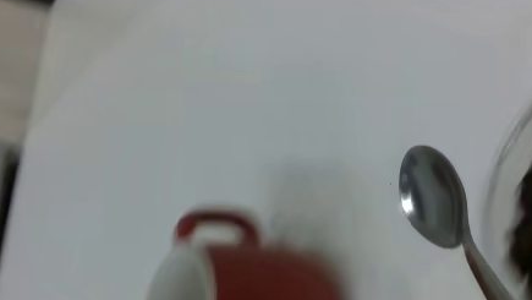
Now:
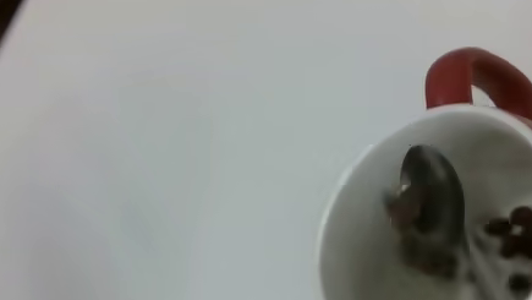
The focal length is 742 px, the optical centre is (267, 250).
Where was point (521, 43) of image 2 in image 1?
[251, 189]
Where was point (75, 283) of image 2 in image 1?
out of view
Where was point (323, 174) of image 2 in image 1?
out of view
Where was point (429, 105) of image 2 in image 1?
[177, 248]
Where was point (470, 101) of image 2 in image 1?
[194, 238]
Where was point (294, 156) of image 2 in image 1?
out of view
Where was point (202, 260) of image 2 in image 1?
out of view
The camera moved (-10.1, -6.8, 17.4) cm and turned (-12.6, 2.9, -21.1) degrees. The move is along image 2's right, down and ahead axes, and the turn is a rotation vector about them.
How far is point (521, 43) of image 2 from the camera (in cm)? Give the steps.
Match in image 1: (251, 189)
Lens distortion: small
Without the rotation = (251, 189) rotated by (12.6, -2.9, 21.1) degrees = (267, 14)
Parallax in x = 267 - 521 = -254 px
Pixels from centre = 267 - 267 = 0 px
Depth = (focal length * move right - pixels from centre * move ahead) / parallax = (742 * (-10.1) - 0 * 17.4) / (-254) = (-7494.2 - 0) / (-254) = -7494.2 / (-254) = 29.5 cm
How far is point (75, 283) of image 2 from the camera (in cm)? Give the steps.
Match in image 1: out of view, so can't triangulate
Depth ~ 50.5 cm
